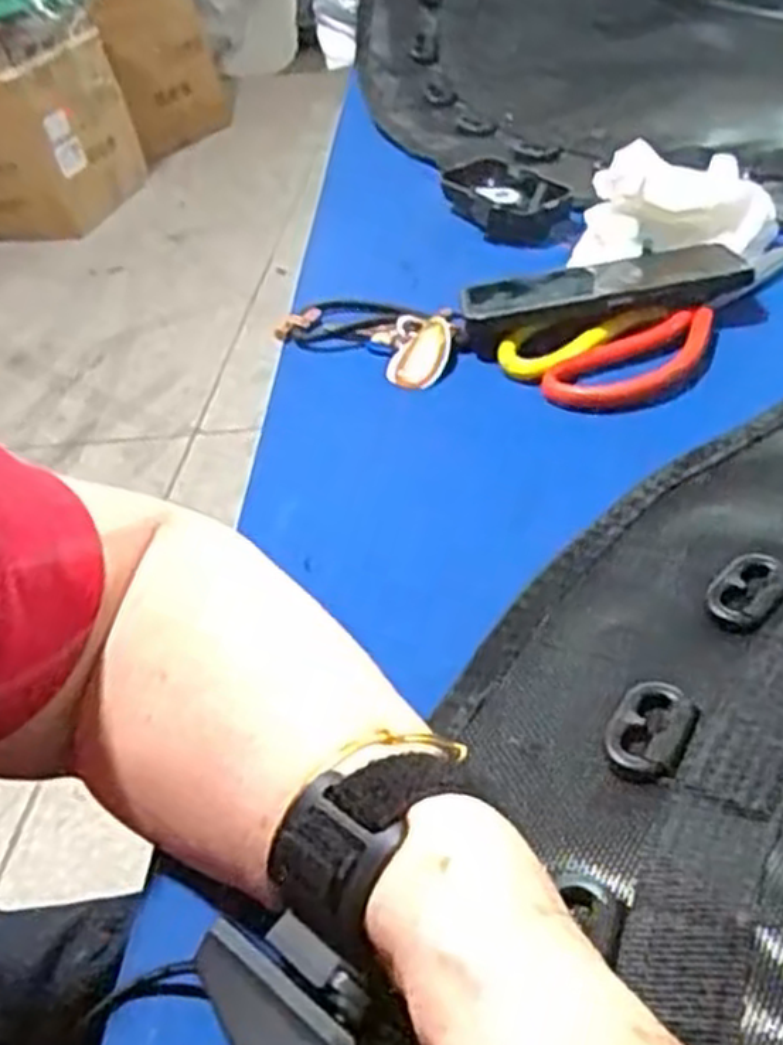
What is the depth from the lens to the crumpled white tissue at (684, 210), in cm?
64.6
